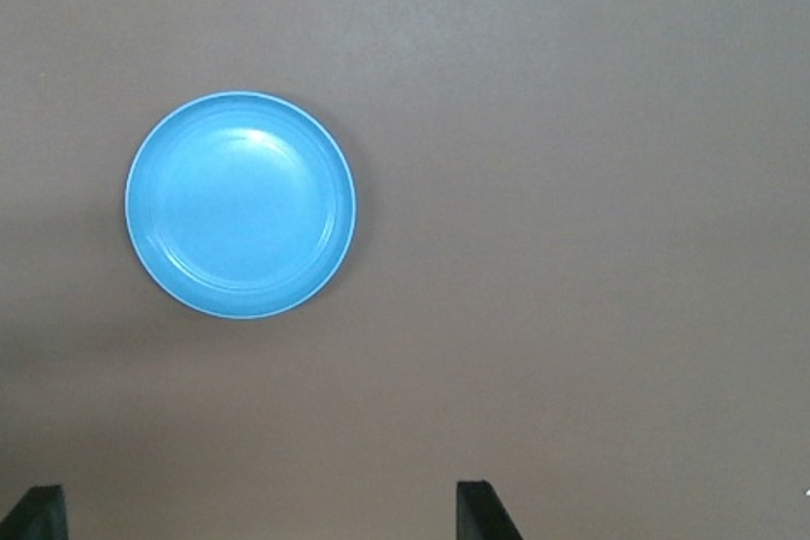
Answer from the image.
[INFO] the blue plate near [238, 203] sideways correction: Left 45 millimeters
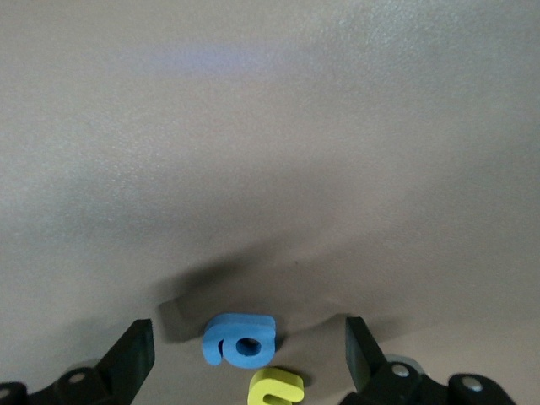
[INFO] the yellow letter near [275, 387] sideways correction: Right 12 millimeters
